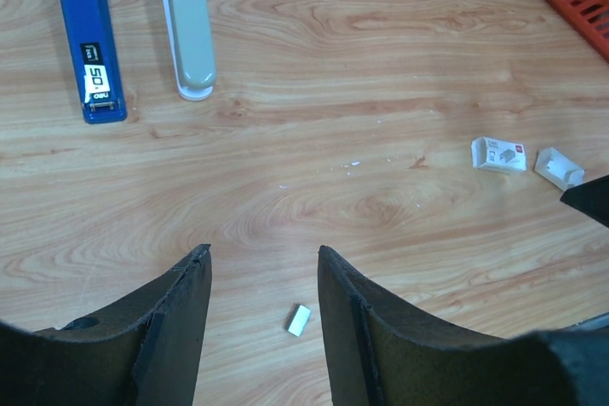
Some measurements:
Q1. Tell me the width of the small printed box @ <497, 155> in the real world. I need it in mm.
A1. 34

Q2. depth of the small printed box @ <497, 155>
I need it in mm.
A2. 385

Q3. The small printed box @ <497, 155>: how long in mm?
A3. 58

